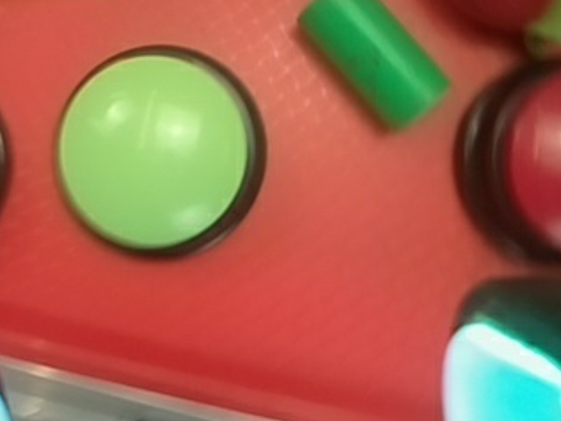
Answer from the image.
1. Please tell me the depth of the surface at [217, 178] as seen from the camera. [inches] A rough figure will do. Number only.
8
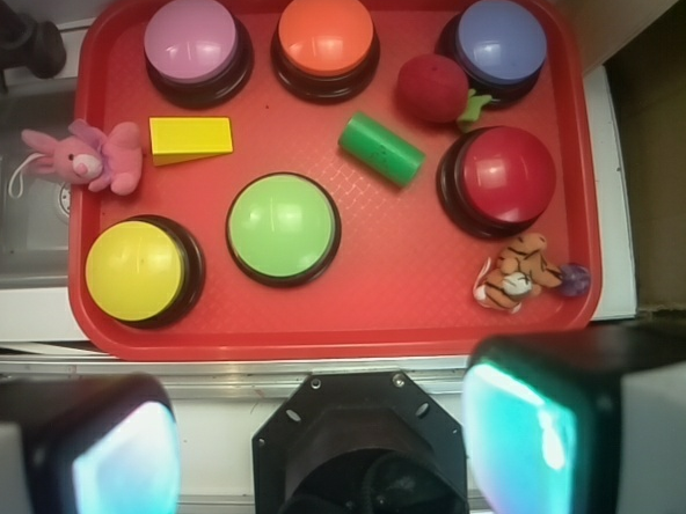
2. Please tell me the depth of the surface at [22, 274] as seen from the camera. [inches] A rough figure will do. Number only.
11
